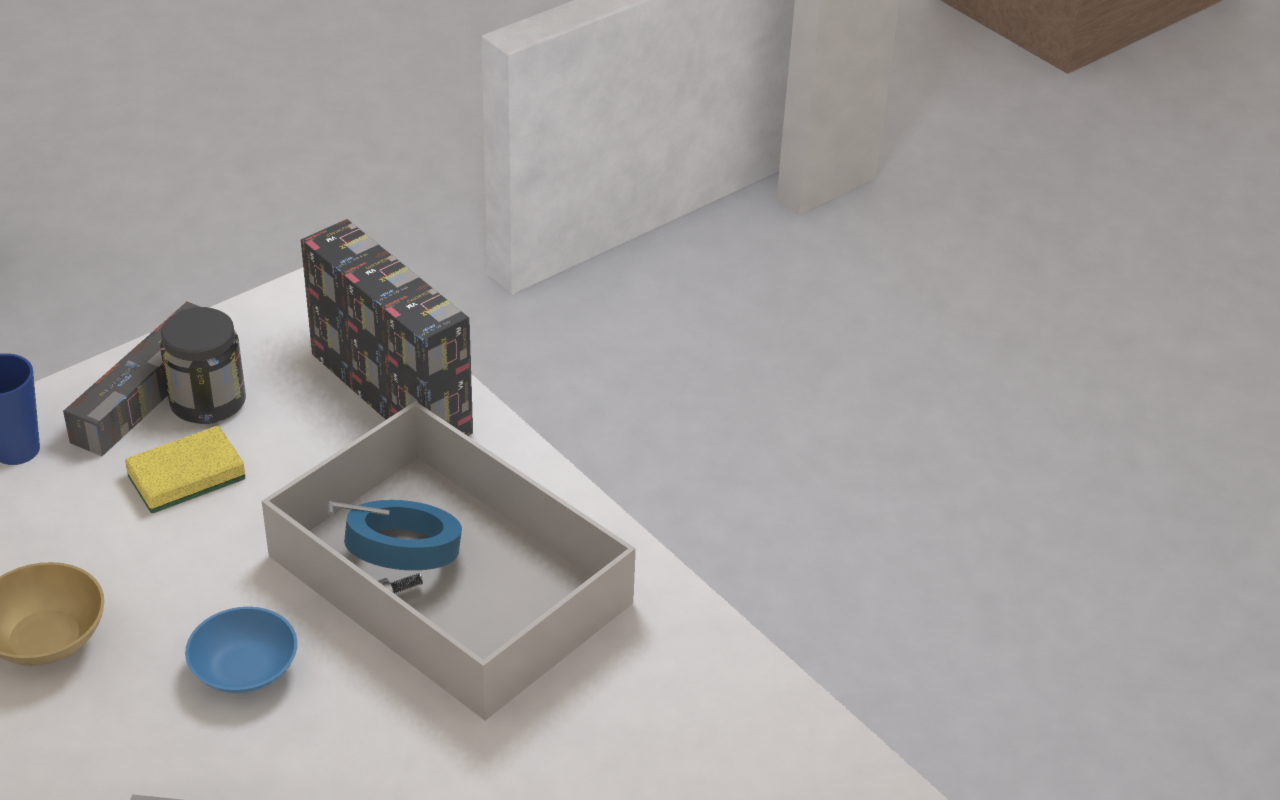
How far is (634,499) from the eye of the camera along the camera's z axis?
2902mm

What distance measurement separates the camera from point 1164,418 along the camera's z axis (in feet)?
10.074

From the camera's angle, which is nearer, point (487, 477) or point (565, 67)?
point (487, 477)

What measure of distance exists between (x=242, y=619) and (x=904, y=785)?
2.060 ft

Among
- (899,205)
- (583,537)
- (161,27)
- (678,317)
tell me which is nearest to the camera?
(583,537)

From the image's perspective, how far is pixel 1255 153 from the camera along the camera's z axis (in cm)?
362.2

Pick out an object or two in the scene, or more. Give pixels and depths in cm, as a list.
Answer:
- hex key (354, 507): 194.7 cm
- bolt (402, 583): 191.7 cm

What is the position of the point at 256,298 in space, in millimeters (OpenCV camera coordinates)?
(-432, -114, 2265)

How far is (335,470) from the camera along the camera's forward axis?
6.477 feet

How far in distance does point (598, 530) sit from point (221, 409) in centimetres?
45.3

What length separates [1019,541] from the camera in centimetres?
286.2

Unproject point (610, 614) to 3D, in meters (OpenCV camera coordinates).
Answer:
(-0.028, 0.204, 1.908)

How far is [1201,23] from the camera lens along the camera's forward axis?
12.993 feet

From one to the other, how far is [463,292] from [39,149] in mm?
851

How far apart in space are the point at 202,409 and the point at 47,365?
109.9cm

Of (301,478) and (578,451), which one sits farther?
(578,451)

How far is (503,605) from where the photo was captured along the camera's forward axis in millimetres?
1922

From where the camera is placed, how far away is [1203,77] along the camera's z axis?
12.500 feet
